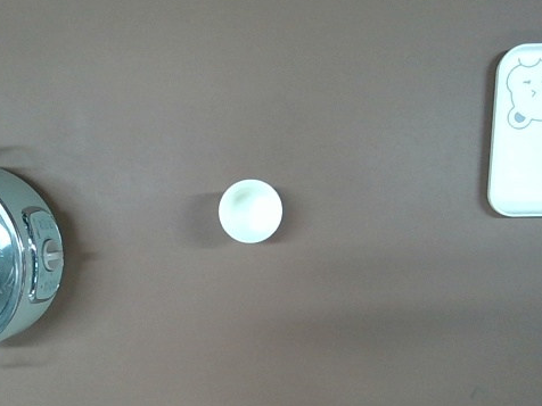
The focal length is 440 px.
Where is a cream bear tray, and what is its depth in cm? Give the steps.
Position in the image: (528, 157)
Edges: (528, 44), (528, 215)
Apparent size = 215 - 44 = 171 px
True size ≈ 22.0 cm
Depth = focal length × true size / apparent size = 440 × 22.0 / 171 = 56.6 cm
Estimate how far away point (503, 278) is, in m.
0.612
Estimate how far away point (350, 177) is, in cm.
60.7
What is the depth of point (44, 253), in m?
0.545
